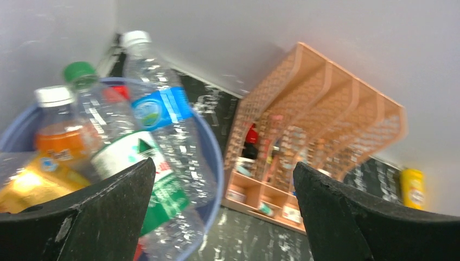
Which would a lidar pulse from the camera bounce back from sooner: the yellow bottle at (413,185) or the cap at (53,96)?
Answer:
the cap
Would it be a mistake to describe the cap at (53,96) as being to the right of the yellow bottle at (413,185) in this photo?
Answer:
yes
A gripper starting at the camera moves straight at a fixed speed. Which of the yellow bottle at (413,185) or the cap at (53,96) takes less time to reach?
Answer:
the cap
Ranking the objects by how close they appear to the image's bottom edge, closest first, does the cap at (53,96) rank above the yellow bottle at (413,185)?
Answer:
no
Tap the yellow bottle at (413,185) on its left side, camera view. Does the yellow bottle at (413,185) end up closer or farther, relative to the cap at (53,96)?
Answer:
farther
